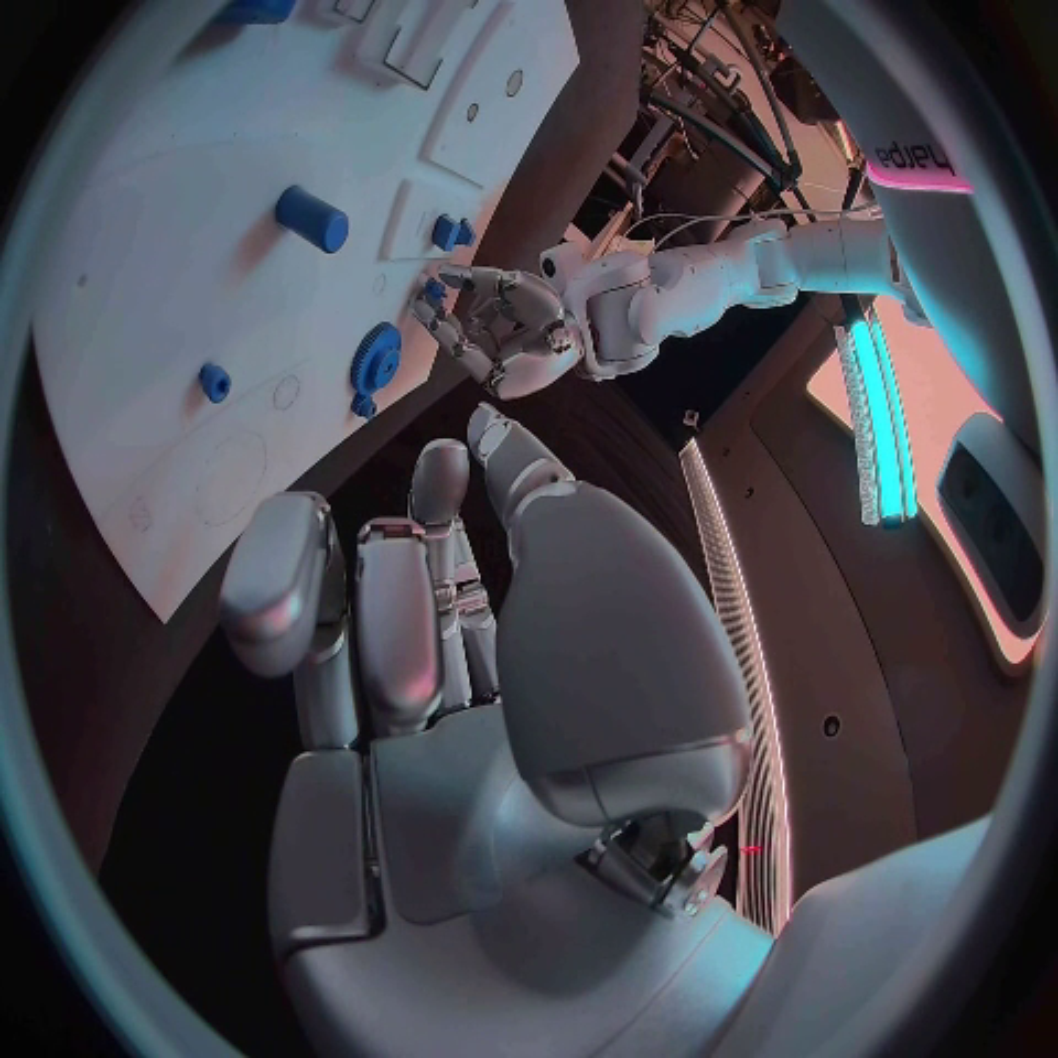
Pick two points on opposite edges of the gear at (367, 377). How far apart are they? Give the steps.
True size ≈ 7.5 cm
Edge pixels: (353, 408), (393, 327)
Size in pixels = √((393 − 353)² + (408 − 327)²) = 90 px
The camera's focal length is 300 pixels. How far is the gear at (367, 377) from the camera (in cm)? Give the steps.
Depth = focal length × true size ÷ size in pixels = 300 × 7.5 ÷ 90 = 25.0 cm
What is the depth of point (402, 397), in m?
0.388
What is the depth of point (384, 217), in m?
0.149
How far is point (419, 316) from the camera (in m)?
0.254
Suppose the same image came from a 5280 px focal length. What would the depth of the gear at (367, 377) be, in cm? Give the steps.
Depth = focal length × true size ÷ size in pixels = 5280 × 7.5 ÷ 90 = 440.0 cm
